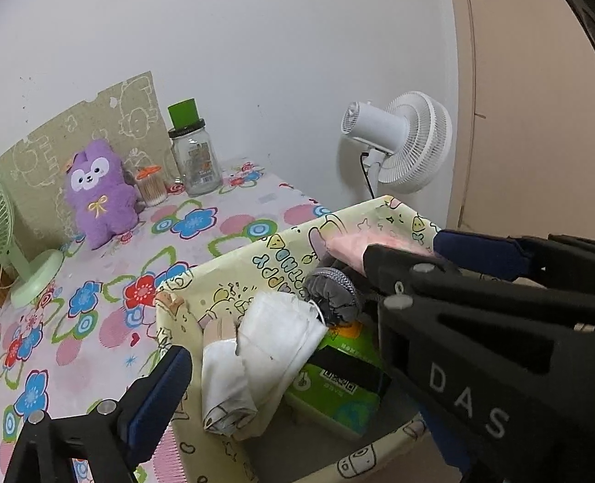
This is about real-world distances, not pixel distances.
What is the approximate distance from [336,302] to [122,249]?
16.45 inches

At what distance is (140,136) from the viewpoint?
0.527 meters

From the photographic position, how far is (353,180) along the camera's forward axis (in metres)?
0.895

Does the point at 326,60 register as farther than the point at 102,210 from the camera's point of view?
Yes

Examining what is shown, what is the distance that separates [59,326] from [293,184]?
66.7 centimetres

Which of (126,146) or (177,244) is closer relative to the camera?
(177,244)

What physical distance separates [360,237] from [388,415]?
11.6 cm

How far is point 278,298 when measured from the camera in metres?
0.179

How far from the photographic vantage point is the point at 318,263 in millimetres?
216

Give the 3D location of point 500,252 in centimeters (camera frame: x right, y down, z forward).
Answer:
(9.0, 0.2, 10.2)

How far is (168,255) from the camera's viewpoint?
381 mm

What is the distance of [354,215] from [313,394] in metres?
0.132

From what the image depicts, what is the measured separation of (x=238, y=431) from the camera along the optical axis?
5.14 inches

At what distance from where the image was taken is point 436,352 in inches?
1.76

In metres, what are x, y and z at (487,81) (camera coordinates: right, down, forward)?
(0.684, -0.608, 0.732)

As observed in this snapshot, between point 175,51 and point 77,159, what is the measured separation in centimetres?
30.8

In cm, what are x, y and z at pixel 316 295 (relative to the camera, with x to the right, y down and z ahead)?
(1.2, 3.3, 17.1)

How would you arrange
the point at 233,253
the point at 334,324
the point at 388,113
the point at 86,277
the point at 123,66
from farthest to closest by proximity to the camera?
the point at 388,113 > the point at 123,66 > the point at 86,277 > the point at 233,253 > the point at 334,324

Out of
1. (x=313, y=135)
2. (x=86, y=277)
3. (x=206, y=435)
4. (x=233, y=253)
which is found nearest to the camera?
(x=206, y=435)

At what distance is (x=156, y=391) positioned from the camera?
69 mm

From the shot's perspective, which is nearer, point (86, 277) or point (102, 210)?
point (86, 277)

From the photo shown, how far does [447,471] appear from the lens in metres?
0.121
